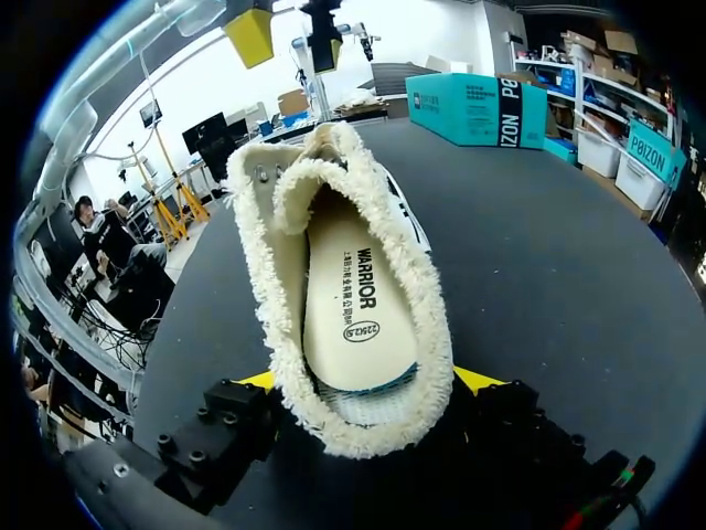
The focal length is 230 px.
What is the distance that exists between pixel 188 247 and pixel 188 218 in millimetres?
766

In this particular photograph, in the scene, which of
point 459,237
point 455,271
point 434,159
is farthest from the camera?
point 434,159

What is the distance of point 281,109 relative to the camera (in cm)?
136.1

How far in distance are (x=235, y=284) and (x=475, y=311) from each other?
0.636 feet

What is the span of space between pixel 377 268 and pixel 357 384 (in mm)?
56

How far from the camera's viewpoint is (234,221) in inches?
10.98

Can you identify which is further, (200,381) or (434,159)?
(434,159)

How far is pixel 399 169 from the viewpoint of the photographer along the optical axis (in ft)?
0.969

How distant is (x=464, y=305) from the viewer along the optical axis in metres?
0.135

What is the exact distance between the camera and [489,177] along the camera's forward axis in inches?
9.94

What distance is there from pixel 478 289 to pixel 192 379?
21.4cm

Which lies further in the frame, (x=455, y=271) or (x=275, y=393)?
(x=455, y=271)

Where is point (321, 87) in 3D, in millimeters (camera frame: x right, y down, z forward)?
(-270, -1119, 975)

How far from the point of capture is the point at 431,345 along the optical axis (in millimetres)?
69

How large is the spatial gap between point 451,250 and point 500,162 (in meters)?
0.248

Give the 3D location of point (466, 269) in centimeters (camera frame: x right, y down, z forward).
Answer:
(6.9, -0.8, 15.4)

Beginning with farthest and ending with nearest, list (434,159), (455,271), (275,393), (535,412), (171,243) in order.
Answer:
(171,243) > (434,159) > (455,271) > (275,393) > (535,412)

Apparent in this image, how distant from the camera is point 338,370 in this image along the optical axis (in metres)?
0.086

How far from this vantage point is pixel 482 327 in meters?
0.123

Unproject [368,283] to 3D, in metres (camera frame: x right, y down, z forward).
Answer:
(0.000, 0.001, 0.110)

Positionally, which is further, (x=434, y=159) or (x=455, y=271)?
(x=434, y=159)

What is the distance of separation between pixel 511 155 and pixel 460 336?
15.20 inches

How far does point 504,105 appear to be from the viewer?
278 millimetres
